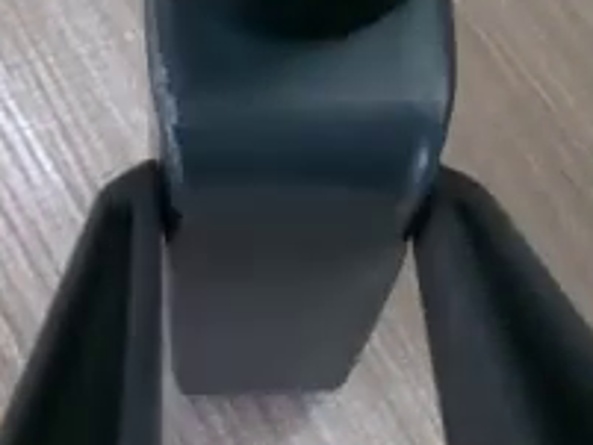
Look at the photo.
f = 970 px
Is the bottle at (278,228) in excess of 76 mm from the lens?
Yes.
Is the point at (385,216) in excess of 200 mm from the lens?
No.
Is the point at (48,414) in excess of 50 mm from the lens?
Yes.
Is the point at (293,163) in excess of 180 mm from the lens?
No.
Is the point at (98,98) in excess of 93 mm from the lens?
Yes.
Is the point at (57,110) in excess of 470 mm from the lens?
No.
